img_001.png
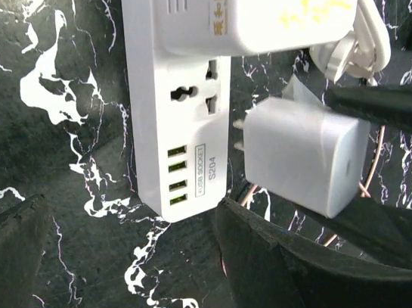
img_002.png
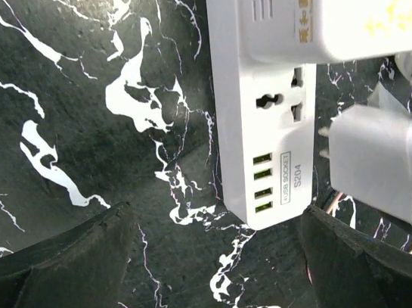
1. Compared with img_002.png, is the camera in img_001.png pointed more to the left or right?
Right.
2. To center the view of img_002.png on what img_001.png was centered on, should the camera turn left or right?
Right.
